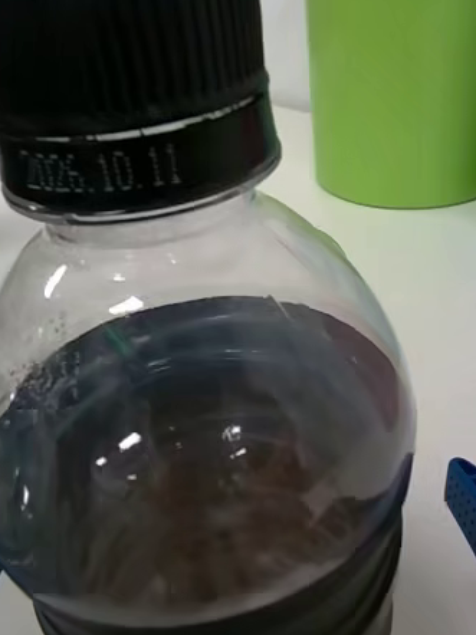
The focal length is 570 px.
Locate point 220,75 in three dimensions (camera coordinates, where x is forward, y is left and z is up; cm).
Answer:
(7.2, 0.2, 3.1)

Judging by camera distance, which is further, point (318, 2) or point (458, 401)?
point (318, 2)

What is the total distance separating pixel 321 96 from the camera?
404 millimetres

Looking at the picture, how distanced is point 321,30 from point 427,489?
30.3cm

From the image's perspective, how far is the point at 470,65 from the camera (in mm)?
349

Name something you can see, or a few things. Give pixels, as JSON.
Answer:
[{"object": "bottle", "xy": [191, 433]}]

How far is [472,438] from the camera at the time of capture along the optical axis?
0.232 metres

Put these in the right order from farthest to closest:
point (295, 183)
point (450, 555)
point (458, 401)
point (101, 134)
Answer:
point (295, 183), point (458, 401), point (450, 555), point (101, 134)

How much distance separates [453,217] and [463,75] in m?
0.092

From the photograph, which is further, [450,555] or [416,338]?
[416,338]

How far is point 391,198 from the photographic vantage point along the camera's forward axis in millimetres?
407

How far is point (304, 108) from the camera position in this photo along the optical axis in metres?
0.641

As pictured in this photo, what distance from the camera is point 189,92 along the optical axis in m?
0.071

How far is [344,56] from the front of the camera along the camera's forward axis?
369mm

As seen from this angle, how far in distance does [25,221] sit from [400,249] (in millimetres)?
303

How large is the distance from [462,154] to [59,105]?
0.368 metres

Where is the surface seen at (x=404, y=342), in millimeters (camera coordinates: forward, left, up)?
(288, -85, -13)

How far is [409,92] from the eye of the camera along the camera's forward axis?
1.185 ft
